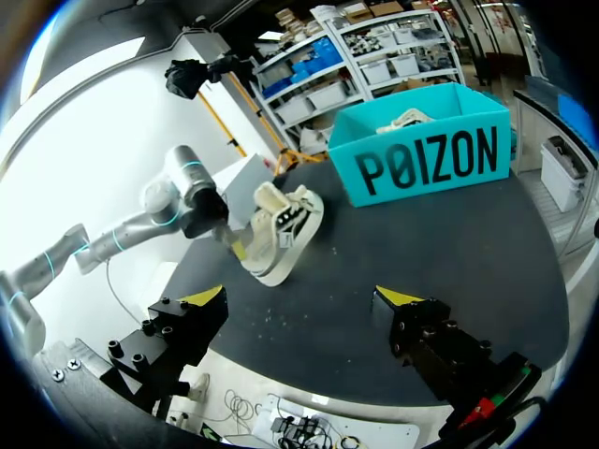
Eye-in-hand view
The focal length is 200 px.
depth from camera for the surface at [389, 153]
Give it in centimeters. No need to be exact. Write numbers in words.

thirty-two centimetres

Given the surface at [205, 148] and the surface at [283, 181], return the one farther from the camera.

the surface at [205, 148]

Which of the two, the surface at [346, 123] or the surface at [313, 115], is further from the camera?

the surface at [313, 115]

distance camera the surface at [318, 157]
Give it in centimeters. No need to be exact. Write numbers in words.

two hundred fifty centimetres

Estimate how far from the lens the surface at [328, 367] is. Give it in centimeters. No need to be exact. Write numbers in words.

twenty-three centimetres

How far is the surface at [346, 123] to the surface at [318, 157], in centimeters? No need to be exact. Write numbers in words.

two hundred three centimetres

